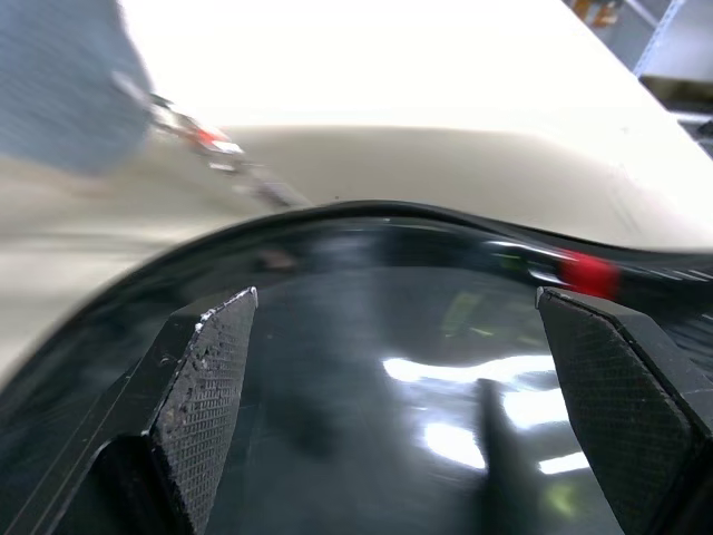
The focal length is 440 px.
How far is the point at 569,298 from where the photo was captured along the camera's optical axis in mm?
92

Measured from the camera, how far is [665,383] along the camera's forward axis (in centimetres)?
6.3

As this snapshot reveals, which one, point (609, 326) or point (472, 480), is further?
point (472, 480)

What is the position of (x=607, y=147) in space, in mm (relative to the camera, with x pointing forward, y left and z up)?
(243, -141, 70)

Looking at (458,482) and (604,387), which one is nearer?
(604,387)

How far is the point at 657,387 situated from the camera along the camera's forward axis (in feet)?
0.210

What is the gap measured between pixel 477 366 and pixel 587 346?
0.035m

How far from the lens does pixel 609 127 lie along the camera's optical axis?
25.9 cm

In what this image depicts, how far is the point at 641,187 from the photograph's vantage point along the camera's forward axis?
0.220 metres

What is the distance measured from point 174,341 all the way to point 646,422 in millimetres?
74

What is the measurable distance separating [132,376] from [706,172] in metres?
0.294

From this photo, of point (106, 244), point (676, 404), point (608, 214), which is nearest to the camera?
point (676, 404)

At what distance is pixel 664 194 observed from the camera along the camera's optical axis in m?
0.219

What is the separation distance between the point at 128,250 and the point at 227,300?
0.272 ft

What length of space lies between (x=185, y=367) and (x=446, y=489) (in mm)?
65

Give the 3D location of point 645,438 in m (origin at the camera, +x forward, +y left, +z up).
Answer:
(0.065, -0.043, -0.025)

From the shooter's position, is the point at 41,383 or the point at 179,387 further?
the point at 41,383

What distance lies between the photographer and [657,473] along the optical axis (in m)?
0.062

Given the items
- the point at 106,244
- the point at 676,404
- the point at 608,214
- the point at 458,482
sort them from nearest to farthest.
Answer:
the point at 676,404 < the point at 458,482 < the point at 106,244 < the point at 608,214

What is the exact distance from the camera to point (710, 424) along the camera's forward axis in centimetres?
5.6

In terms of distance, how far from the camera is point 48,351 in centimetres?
11.1

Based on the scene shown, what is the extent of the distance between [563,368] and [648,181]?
0.609ft

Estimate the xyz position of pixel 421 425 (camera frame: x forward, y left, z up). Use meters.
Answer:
(0.105, -0.016, -0.037)
